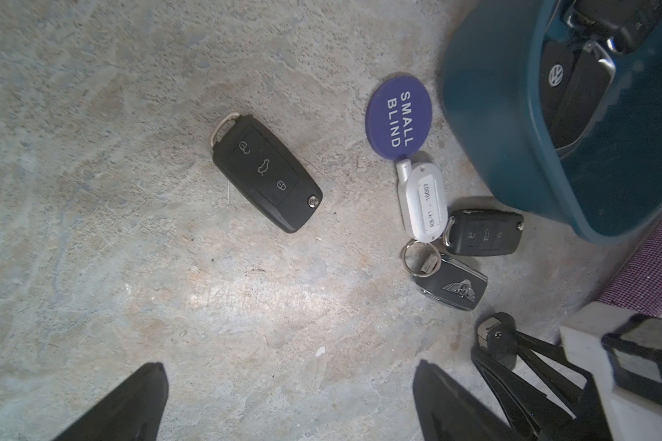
(1) Which direction along each gripper axis, and how far, to get the fingertips on the black car key near [251, 156]?
[A] right 2.1 cm / down 5.3 cm / forward 7.5 cm
[B] left 2.1 cm / up 5.3 cm / forward 7.5 cm
[C] right 2.1 cm / up 5.3 cm / forward 7.5 cm
[D] left 2.1 cm / down 5.3 cm / forward 7.5 cm
Solution: B
